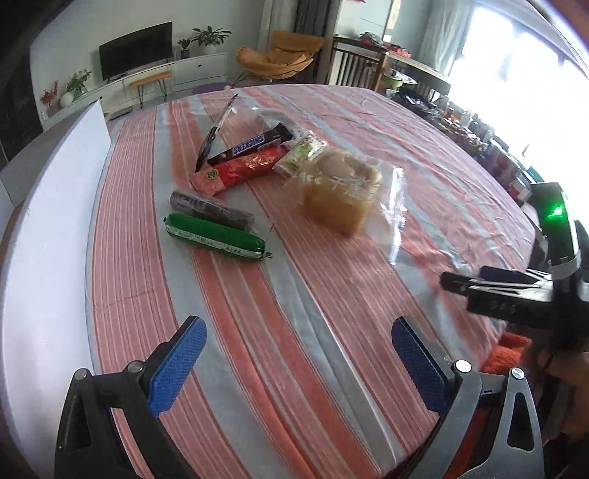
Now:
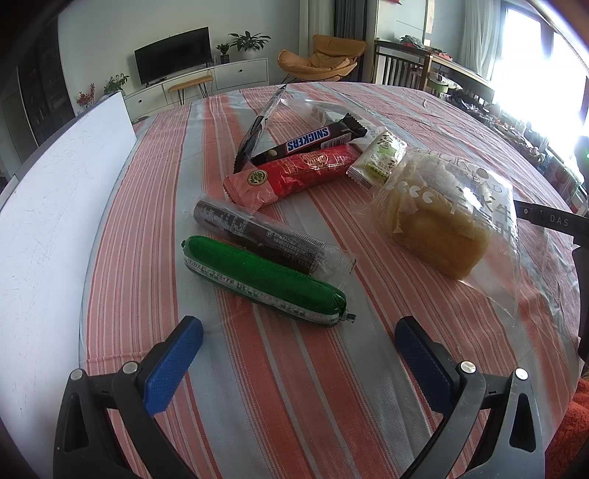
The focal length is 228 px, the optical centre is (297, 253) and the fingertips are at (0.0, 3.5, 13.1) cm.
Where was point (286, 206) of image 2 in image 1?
[231, 192]
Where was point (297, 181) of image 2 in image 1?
[239, 175]
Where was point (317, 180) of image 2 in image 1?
[253, 174]
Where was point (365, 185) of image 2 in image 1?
[286, 175]
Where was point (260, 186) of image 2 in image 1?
[214, 180]
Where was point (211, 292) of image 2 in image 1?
[184, 247]
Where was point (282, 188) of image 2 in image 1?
[228, 181]
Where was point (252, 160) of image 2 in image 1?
[209, 161]
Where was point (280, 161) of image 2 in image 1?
[228, 162]
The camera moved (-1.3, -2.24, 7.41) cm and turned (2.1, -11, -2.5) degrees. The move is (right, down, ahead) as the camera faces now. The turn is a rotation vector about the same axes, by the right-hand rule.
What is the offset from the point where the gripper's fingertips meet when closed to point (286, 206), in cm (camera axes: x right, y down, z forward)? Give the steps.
Match in image 1: (231, 192)
Lens distortion: small
With the camera's turn undone = (231, 192) rotated by (-2.1, 11, 2.5) degrees = (279, 201)
Parallax in x = 279 - 286 = -7 px, too small to triangulate
Estimated depth ~ 15.8 cm
Right of the camera = (x - centre x) * depth / focal length = (286 - 297) * 15.8 / 228 = -0.8 cm
Down from the camera = (y - centre y) * depth / focal length = (206 - 253) * 15.8 / 228 = -3.3 cm
Offset = (right, down, depth) - fingertips = (-0.8, -3.3, 15.8) - (0.0, 3.5, 13.1) = (-0.8, -6.8, 2.7) cm
Between the fingers? no
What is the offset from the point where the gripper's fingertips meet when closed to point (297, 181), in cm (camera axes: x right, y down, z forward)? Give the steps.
Match in image 1: (239, 175)
Lens distortion: too large to triangulate
Estimated depth ~ 14.8 cm
Right of the camera ~ 0.1 cm
Down from the camera ~ -4.9 cm
Offset = (right, down, depth) - fingertips = (0.1, -4.9, 14.8) - (0.0, 3.5, 13.1) = (0.1, -8.4, 1.7) cm
Between the fingers? no
